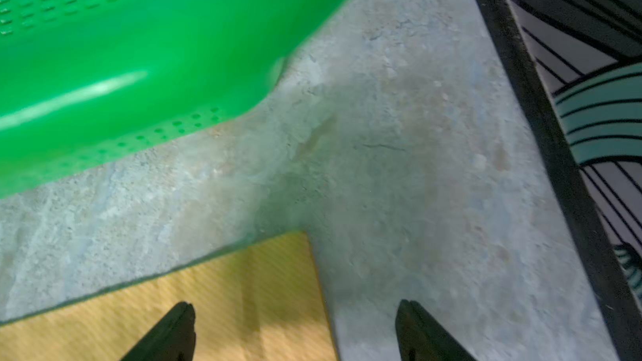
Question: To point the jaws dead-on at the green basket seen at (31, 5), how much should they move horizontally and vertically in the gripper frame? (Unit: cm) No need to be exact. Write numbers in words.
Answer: left fourteen centimetres / up ten centimetres

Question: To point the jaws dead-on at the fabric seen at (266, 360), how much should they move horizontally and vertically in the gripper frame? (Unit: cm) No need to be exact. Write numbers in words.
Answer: left one centimetre / down three centimetres

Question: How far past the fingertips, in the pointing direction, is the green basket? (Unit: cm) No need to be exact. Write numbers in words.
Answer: ten centimetres

